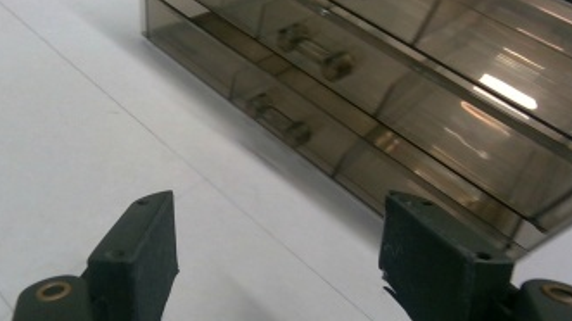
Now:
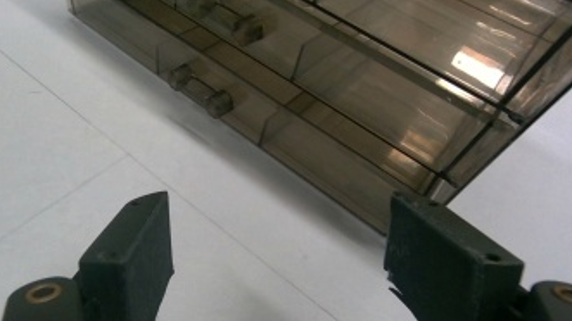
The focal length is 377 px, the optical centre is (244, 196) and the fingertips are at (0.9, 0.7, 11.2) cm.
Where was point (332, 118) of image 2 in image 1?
[413, 154]
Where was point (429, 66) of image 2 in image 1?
[528, 111]
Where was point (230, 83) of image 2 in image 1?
[309, 115]
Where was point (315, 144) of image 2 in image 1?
[390, 178]
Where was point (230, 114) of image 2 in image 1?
[306, 145]
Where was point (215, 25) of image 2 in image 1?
[303, 59]
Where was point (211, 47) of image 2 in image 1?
[282, 74]
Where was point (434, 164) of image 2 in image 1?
[521, 207]
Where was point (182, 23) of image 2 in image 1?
[259, 51]
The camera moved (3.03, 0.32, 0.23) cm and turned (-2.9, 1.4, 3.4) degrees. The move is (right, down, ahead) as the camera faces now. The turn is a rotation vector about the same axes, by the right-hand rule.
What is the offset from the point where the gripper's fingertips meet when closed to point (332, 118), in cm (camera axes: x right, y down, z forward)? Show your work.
Same point in image 1: (413, 154)
Lens distortion: small
With the camera's turn undone = (413, 154) rotated by (2.9, -1.4, -3.4) degrees = (400, 125)
Disparity in x = 400 - 332 = 68 px
Pixels from centre = 400 - 244 = 156 px
Depth = (focal length * move right - pixels from centre * move ahead) / disparity = (377 * 3.03 - 156 * 0.23) / 68 = (1142.31 - 35.88) / 68 = 1106.43 / 68 = 16.3 cm
Right of the camera = (x - centre x) * depth / focal length = (332 - 244) * 16.3 / 377 = 3.8 cm
Down from the camera = (y - centre y) * depth / focal length = (118 - 196) * 16.3 / 377 = -3.4 cm
Offset = (right, down, depth) - fingertips = (3.8, -3.4, 16.3) - (0.9, 0.7, 11.2) = (2.9, -4.1, 5.1) cm
Is that point where the fingertips would close? no
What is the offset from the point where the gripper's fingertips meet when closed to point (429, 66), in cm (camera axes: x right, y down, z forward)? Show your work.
Same point in image 1: (528, 111)
Lens distortion: small
With the camera's turn undone = (528, 111) rotated by (2.9, -1.4, -3.4) degrees = (512, 76)
Disparity in x = 512 - 429 = 83 px
Pixels from centre = 512 - 244 = 268 px
Depth = (focal length * move right - pixels from centre * move ahead) / disparity = (377 * 3.03 - 268 * 0.23) / 83 = (1142.31 - 61.64) / 83 = 1080.67 / 83 = 13.0 cm
Right of the camera = (x - centre x) * depth / focal length = (429 - 244) * 13.0 / 377 = 6.4 cm
Down from the camera = (y - centre y) * depth / focal length = (66 - 196) * 13.0 / 377 = -4.5 cm
Offset = (right, down, depth) - fingertips = (6.4, -4.5, 13.0) - (0.9, 0.7, 11.2) = (5.5, -5.2, 1.8) cm
Is that point where the fingertips would close? no
